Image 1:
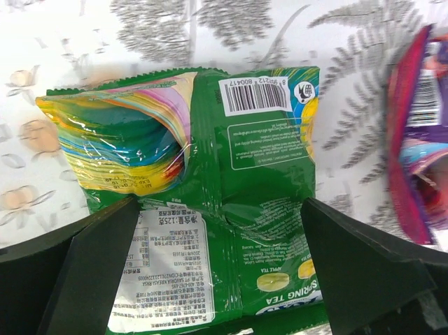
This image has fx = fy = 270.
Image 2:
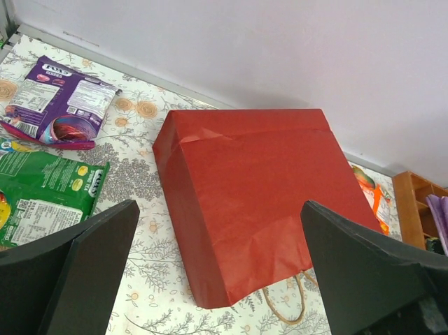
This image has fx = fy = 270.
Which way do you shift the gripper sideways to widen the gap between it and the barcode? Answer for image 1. left
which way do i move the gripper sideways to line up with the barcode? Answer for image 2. left
